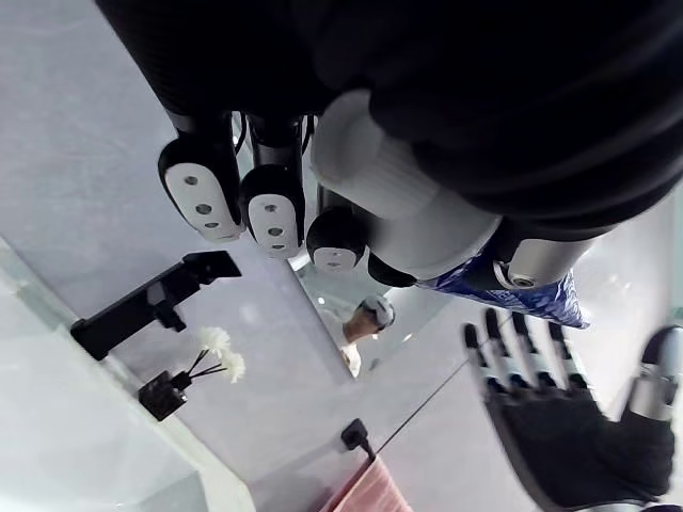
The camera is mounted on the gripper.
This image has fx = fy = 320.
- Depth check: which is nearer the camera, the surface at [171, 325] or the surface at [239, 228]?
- the surface at [239, 228]
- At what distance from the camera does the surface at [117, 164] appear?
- approximately 44.1 centimeters
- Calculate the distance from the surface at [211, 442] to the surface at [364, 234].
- approximately 65.1 centimeters
